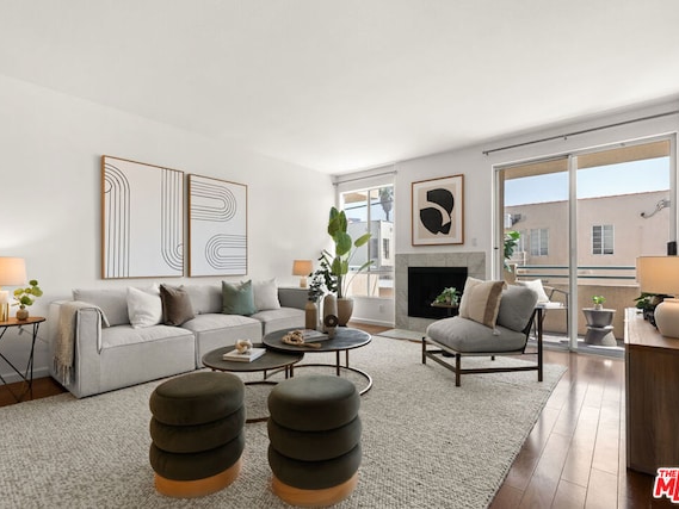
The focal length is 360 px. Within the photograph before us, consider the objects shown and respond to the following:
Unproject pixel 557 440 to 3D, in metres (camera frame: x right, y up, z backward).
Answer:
(1.26, -1.07, -2.12)

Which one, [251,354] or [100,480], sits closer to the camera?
[100,480]

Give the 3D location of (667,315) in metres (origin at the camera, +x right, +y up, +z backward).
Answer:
(1.72, -0.32, -1.95)

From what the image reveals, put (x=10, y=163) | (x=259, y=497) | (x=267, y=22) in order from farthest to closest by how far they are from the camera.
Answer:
(x=10, y=163) > (x=267, y=22) > (x=259, y=497)

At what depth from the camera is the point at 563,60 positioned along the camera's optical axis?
2.89m

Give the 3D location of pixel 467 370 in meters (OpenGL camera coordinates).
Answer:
(1.08, -0.98, -3.10)

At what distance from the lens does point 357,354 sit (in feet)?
13.0

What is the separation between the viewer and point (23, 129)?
10.2ft

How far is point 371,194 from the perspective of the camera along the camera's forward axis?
6.30m

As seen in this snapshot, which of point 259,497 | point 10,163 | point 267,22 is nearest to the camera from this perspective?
point 259,497

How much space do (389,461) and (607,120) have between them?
14.1ft

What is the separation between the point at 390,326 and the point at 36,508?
15.9ft

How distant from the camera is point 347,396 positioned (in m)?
1.62

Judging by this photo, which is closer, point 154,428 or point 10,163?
point 154,428

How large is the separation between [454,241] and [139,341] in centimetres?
406

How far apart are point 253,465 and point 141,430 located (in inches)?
33.3

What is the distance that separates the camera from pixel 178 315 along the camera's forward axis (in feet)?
11.5

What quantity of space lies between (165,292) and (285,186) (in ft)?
8.79

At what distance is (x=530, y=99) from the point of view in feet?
11.8

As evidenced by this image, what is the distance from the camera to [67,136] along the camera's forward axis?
3369 mm

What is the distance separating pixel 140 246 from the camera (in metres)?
3.85

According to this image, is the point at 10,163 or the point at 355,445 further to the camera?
the point at 10,163

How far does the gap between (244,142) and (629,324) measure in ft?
14.4
